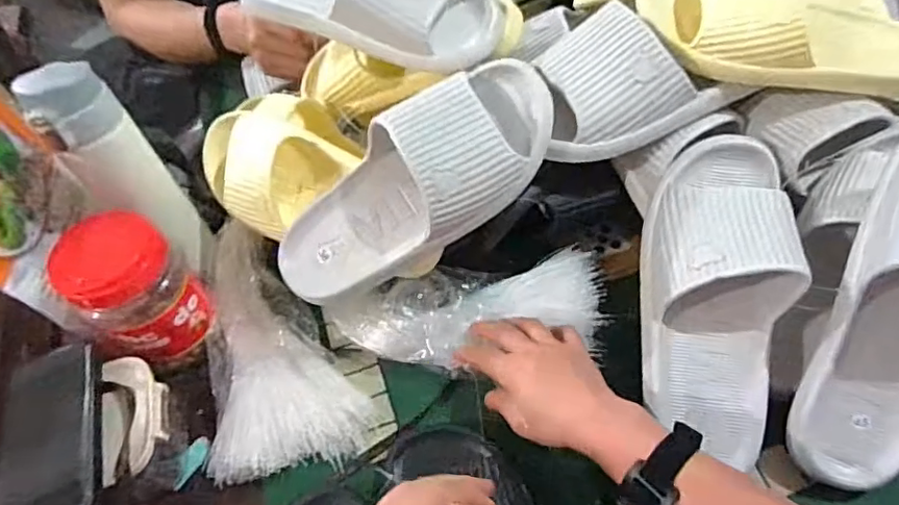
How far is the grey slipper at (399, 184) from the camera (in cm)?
49.4
